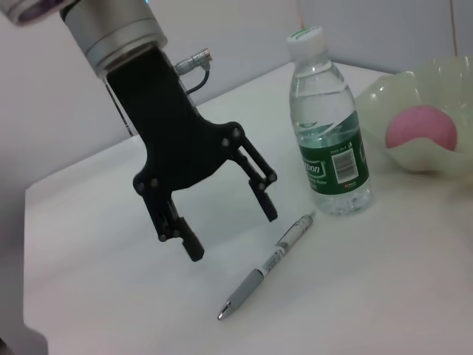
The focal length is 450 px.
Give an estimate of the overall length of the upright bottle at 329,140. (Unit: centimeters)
Approximately 18.1 centimeters.
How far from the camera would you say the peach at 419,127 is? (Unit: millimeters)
Maybe 445 millimeters.
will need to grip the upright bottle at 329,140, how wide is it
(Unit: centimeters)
5.9 centimeters, roughly.
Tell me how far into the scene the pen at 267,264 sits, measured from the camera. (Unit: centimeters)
It's roughly 41.1 centimeters from the lens.
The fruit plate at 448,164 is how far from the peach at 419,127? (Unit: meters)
Somewhere around 0.048 meters.
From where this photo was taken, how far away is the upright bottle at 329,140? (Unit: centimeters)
Depth: 40.6 centimeters.
